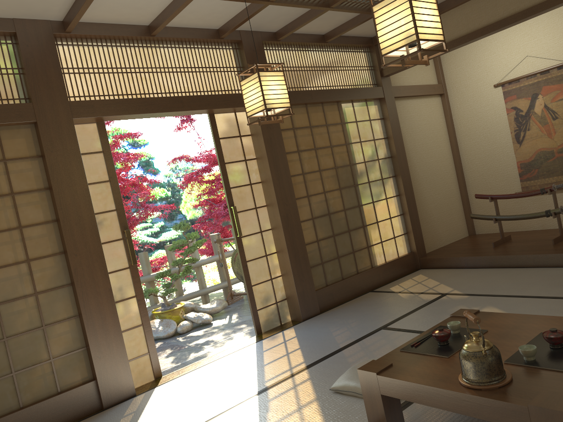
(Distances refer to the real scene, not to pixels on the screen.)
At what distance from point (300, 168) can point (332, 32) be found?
5.28 ft

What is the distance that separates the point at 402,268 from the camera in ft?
19.9

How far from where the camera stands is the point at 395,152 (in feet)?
20.3

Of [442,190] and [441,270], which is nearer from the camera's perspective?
[441,270]

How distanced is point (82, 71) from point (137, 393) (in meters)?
2.63

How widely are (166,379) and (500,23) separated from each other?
4.68 metres

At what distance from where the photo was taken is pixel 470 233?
23.3 feet

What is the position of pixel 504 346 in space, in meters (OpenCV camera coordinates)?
(1.10, 0.67, 2.41)

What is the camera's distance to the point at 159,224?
10.8 metres

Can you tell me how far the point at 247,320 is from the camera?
19.5 feet

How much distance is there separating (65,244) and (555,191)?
16.6 ft

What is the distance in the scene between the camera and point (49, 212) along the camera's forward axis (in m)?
3.69

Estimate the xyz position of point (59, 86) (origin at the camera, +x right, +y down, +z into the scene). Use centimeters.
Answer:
(-170, -95, 374)

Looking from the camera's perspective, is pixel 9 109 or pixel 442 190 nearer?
pixel 9 109

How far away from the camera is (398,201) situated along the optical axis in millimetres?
6250

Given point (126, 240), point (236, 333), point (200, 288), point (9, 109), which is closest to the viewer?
point (9, 109)

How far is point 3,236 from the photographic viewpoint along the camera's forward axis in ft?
11.4

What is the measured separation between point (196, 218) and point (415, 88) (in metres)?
6.22

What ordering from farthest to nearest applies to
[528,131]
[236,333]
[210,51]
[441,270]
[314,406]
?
[528,131] > [441,270] > [236,333] > [210,51] > [314,406]

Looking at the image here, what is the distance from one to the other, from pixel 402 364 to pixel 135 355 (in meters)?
2.48

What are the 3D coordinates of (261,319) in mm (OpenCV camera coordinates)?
(-202, 1091, 4899)

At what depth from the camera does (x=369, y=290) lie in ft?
18.6

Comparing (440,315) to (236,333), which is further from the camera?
(236,333)
